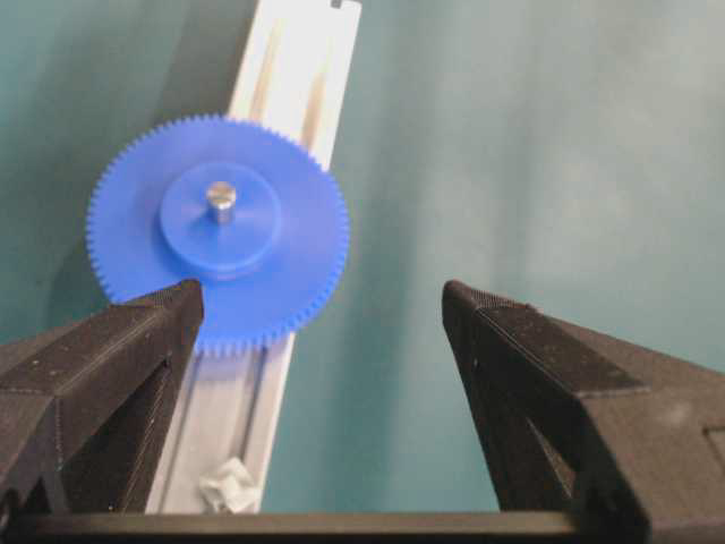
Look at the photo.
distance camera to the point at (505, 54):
51 cm
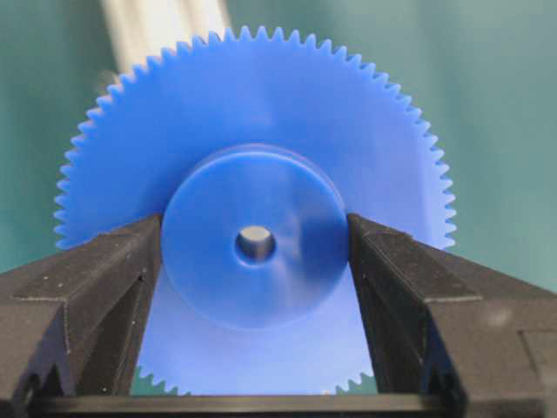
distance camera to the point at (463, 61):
32 cm
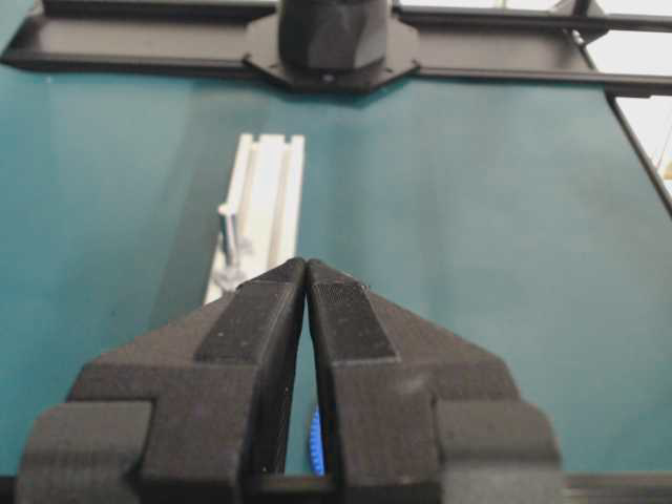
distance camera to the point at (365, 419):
9 cm
